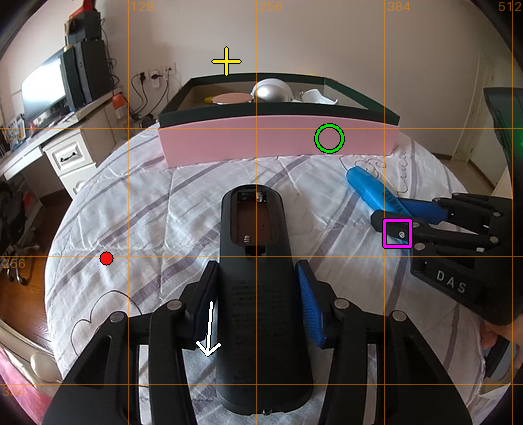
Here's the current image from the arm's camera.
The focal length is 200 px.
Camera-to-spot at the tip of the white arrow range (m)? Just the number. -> 0.081
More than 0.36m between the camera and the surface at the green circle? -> No
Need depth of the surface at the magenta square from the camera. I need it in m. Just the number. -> 0.119
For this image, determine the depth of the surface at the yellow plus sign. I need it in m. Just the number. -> 0.928
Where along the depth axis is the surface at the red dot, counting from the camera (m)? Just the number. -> 0.114
